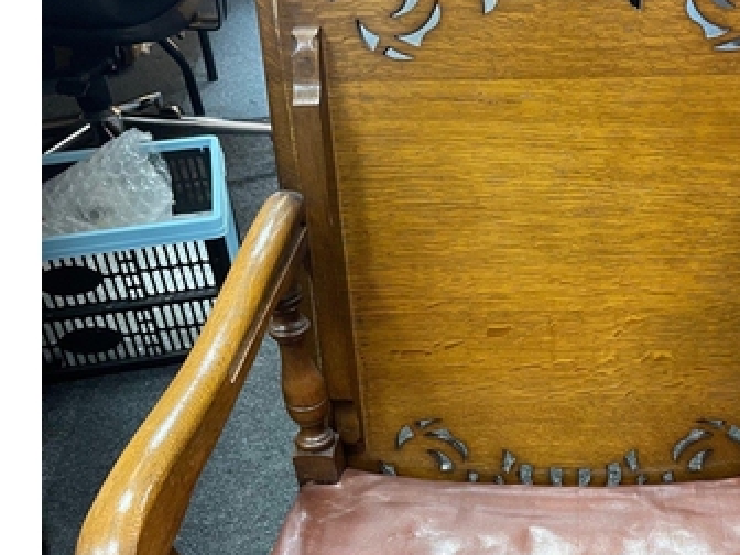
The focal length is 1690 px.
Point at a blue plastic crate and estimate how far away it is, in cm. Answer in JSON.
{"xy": [139, 271], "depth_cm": 219.4}
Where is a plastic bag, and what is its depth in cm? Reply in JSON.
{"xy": [109, 190], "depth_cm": 229.2}
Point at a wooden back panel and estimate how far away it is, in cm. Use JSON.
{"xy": [571, 190], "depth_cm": 143.3}
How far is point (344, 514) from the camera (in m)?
1.490
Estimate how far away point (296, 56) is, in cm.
137.3
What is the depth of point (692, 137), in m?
1.412
